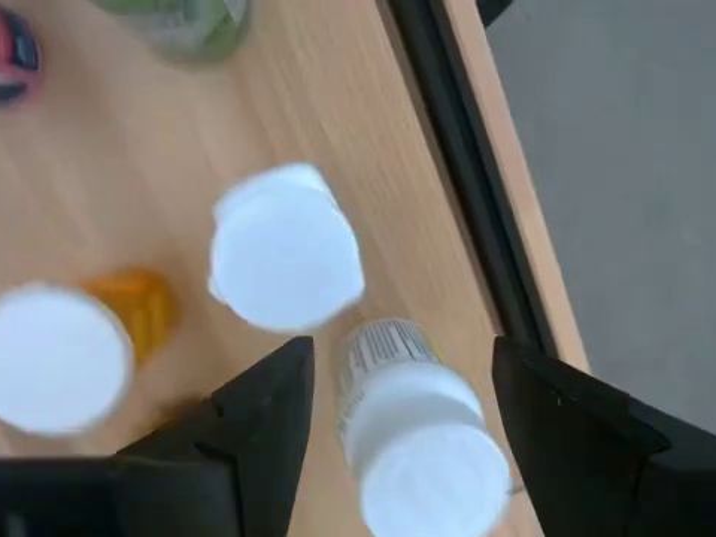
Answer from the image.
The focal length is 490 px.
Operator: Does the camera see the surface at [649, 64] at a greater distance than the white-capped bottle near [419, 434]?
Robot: yes
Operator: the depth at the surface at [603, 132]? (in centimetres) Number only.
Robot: 102.7
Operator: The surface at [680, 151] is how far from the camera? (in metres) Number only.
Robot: 1.053
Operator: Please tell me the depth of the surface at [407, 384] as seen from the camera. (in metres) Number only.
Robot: 0.150
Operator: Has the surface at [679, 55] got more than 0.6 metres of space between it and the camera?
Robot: yes
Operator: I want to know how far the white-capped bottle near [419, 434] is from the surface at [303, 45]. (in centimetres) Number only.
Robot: 15.8
